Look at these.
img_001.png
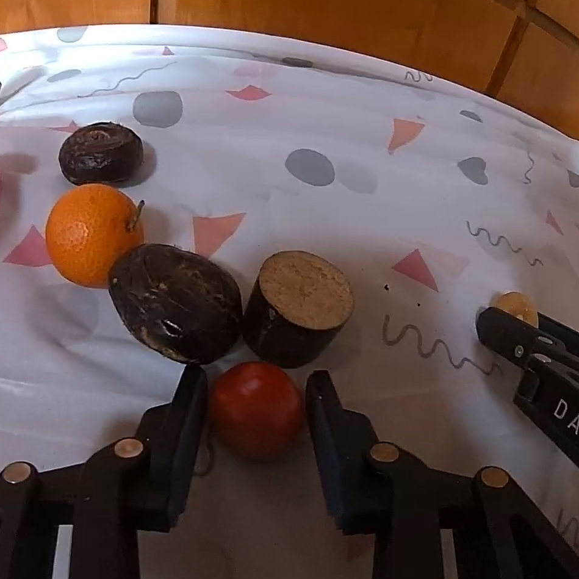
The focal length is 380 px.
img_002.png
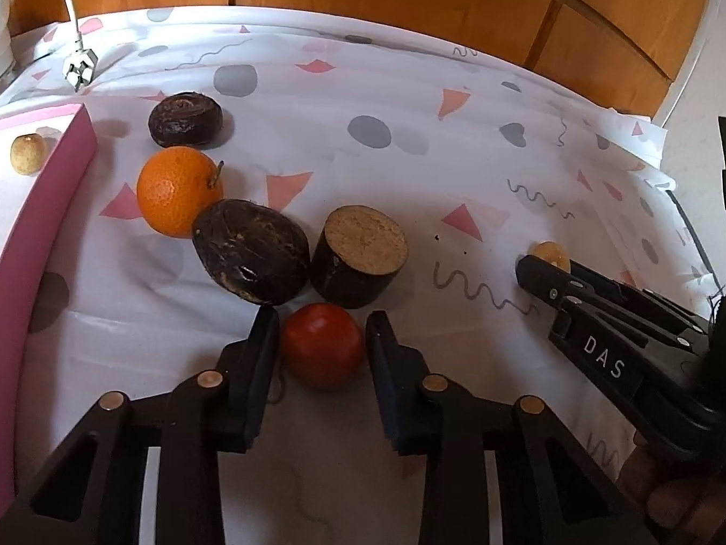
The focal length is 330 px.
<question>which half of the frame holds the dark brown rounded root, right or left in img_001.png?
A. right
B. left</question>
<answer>B</answer>
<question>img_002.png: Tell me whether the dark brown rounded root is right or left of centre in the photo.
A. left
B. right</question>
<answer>A</answer>
